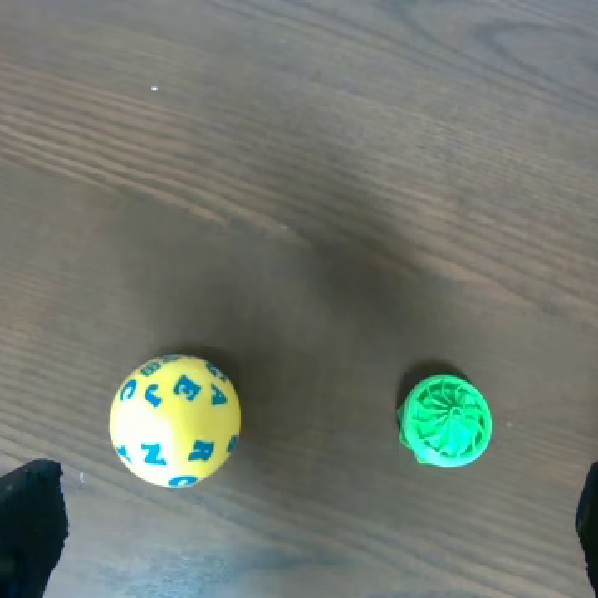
Does the yellow lettered ball lie closer than 39 cm to the tips of the claw?
Yes

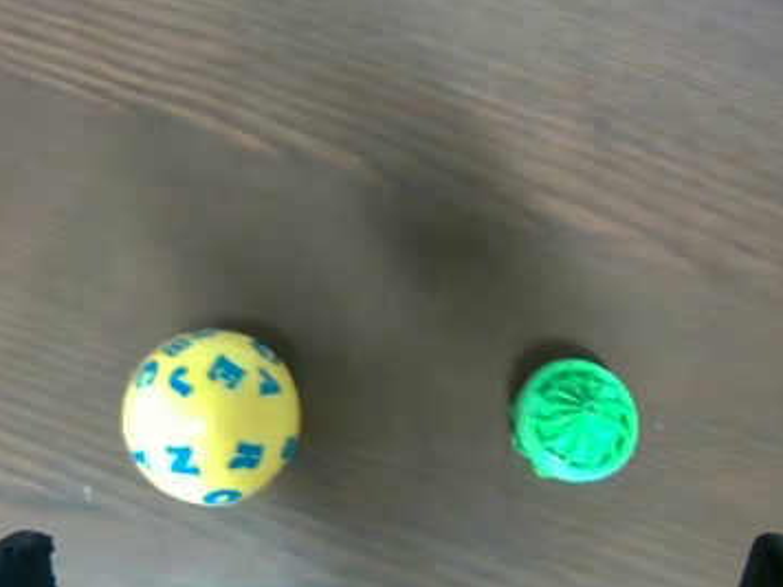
Does the yellow lettered ball lie closer than 30 cm to the tips of the claw?
Yes

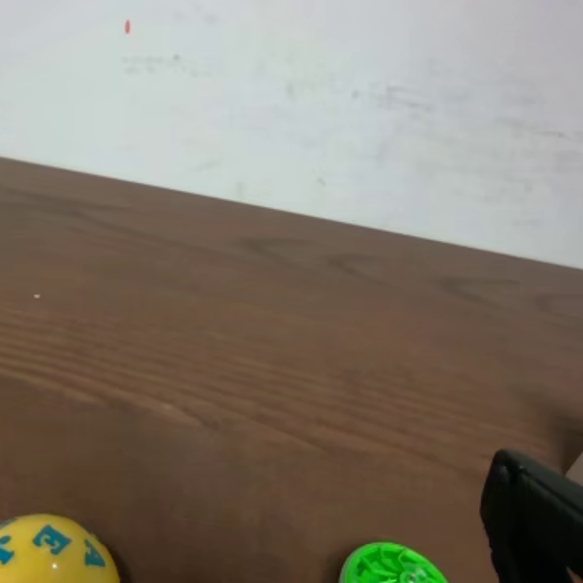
Does the yellow lettered ball lie closer than 20 cm to the tips of the claw?
Yes

